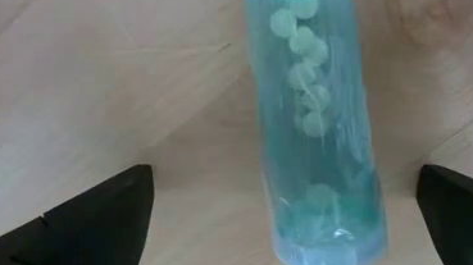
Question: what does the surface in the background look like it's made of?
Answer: it looks like light-coloured wood.

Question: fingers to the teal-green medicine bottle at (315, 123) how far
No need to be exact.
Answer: 1 in

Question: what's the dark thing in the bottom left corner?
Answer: a black gripper finger

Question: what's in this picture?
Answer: a see-through bluish tube with small pale round beads or pills inside lies on a light wooden surface, with black gripper fingers on either side.

